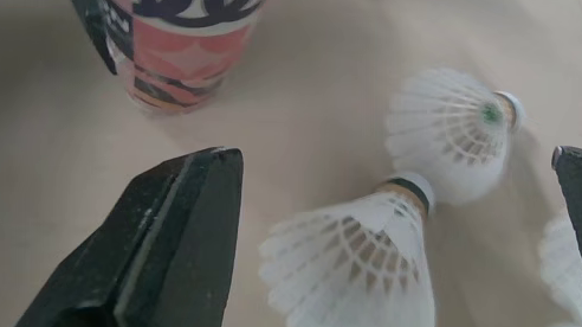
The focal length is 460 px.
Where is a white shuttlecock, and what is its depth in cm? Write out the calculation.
Pixel: (344, 271)
Opposite edges: (260, 275), (428, 273)
Apparent size = √((428 - 260)² + (275 - 273)²) = 168 px
Physical size ≈ 6.2 cm
Depth = focal length × physical size / apparent size = 460 × 6.2 / 168 = 17.0 cm
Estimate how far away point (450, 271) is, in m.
0.192
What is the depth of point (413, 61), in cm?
29.6
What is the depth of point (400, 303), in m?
0.157
